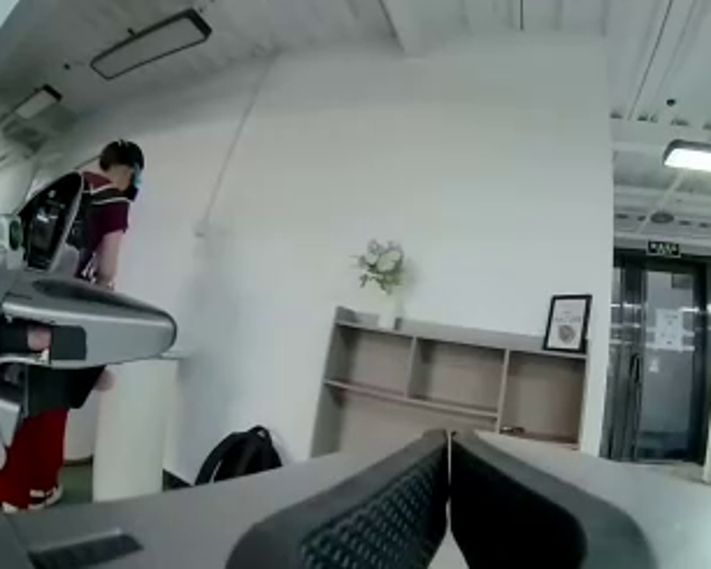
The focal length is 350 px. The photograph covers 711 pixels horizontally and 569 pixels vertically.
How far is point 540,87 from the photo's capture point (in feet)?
4.314

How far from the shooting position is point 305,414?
1431mm

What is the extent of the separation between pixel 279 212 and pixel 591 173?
1.432 meters

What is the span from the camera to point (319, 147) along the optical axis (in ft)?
5.696

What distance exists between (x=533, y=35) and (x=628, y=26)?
524mm

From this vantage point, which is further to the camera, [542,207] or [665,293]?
[665,293]

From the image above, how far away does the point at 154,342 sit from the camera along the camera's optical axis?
0.212m

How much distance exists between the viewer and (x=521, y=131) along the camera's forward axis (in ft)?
4.284

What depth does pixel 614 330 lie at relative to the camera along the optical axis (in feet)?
10.550

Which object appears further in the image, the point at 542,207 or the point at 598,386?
the point at 542,207

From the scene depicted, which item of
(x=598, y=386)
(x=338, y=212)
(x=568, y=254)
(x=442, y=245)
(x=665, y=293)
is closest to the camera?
(x=598, y=386)

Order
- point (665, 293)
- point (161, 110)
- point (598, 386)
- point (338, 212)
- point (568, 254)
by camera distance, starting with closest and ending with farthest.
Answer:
point (598, 386)
point (568, 254)
point (338, 212)
point (161, 110)
point (665, 293)

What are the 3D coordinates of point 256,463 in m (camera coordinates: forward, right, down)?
(1.372, -0.416, 0.708)

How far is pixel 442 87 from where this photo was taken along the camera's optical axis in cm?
152.8

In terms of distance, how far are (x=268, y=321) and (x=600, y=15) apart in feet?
7.280

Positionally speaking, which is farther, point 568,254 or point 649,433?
point 649,433

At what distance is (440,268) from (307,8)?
5.620ft

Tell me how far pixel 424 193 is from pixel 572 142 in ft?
2.239

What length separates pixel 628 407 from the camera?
3.000 m

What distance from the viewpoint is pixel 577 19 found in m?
1.256

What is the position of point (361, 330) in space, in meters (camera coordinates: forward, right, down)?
(1.402, 0.020, 0.184)

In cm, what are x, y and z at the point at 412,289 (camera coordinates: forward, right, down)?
(135.7, 21.9, 2.0)

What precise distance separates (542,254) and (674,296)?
3428 mm
